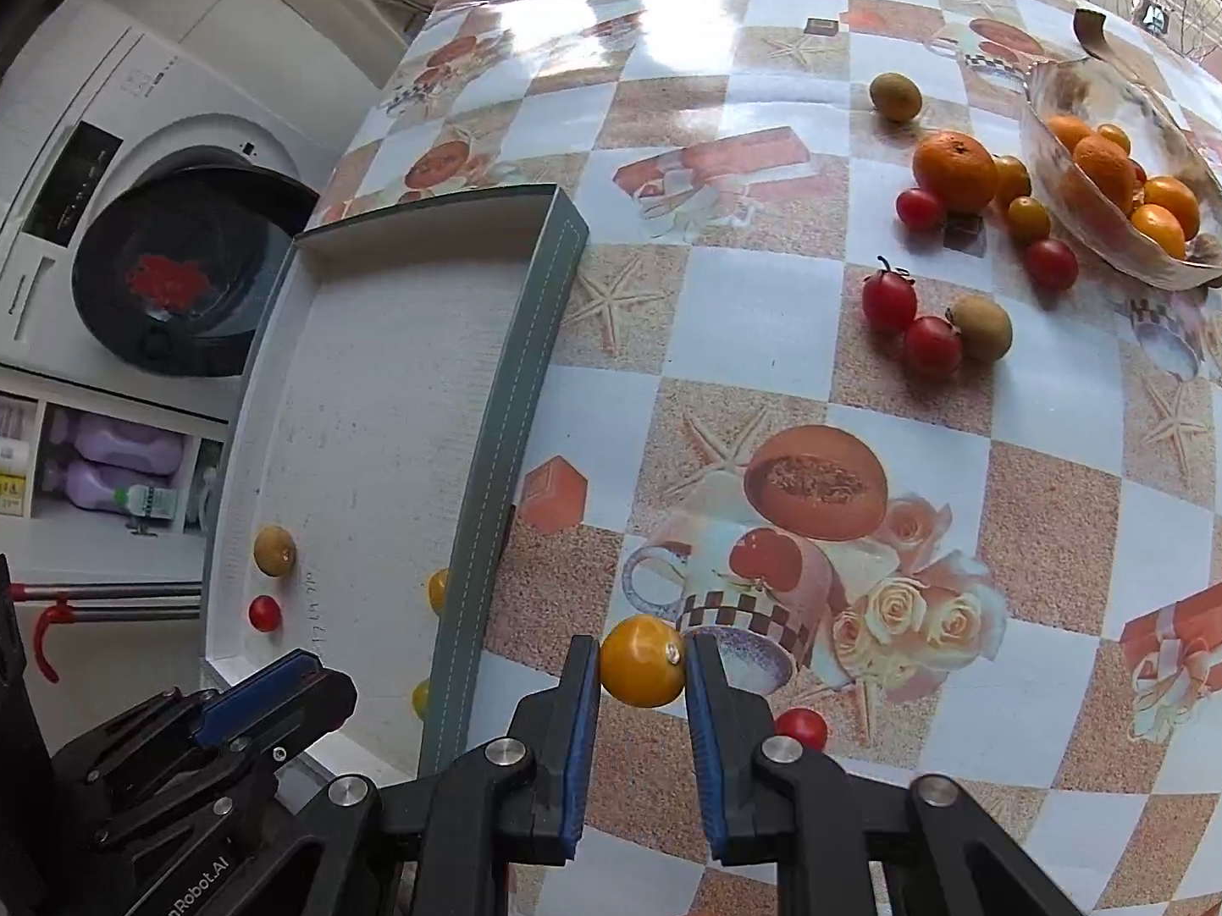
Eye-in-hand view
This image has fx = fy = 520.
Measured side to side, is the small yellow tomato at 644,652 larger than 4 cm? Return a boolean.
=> false
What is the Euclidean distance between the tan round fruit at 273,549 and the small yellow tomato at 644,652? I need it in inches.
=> 9.3 in
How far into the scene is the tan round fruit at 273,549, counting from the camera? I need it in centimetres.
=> 23.4 cm
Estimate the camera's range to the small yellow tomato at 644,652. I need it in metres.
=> 0.112 m
